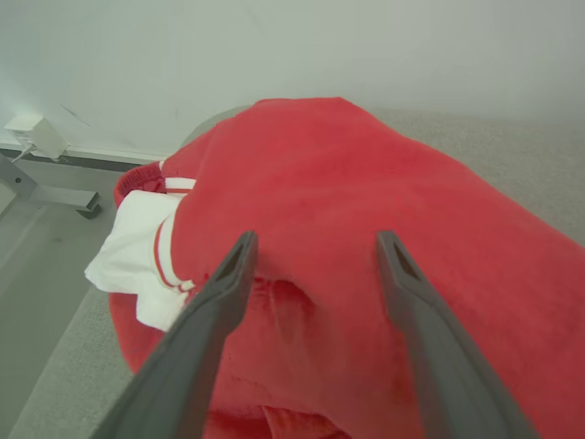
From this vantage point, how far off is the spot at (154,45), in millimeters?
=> It's roughly 447 millimeters from the lens.
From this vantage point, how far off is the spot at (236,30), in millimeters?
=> It's roughly 394 millimeters from the lens.
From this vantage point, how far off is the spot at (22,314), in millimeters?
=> It's roughly 620 millimeters from the lens.
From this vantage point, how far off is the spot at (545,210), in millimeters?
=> It's roughly 211 millimeters from the lens.
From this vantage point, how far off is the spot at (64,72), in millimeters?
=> It's roughly 541 millimeters from the lens.
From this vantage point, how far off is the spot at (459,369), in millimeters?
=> It's roughly 59 millimeters from the lens.
